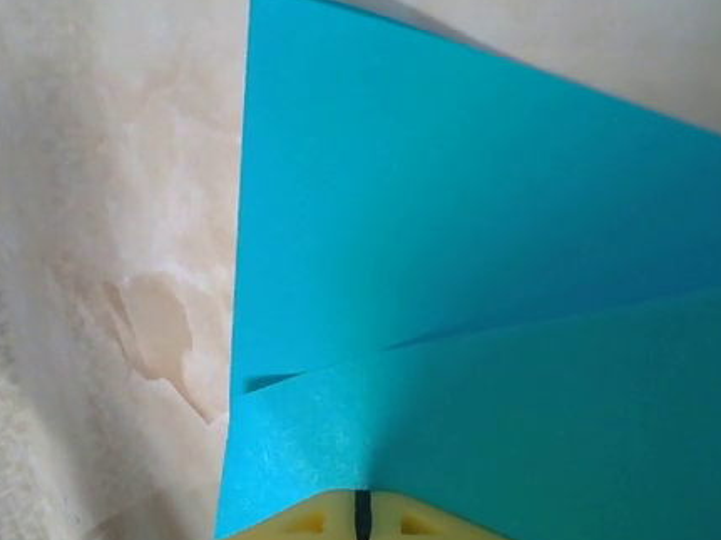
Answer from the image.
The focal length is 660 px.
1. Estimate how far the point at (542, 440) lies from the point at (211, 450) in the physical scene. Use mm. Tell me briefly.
Estimated: 84 millimetres.
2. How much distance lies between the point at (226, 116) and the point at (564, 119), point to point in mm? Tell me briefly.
Around 57 millimetres, point to point.
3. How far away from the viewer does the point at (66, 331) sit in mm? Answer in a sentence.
It's roughly 185 millimetres from the lens.
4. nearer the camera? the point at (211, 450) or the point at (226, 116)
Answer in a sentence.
The point at (226, 116) is the nearer one.
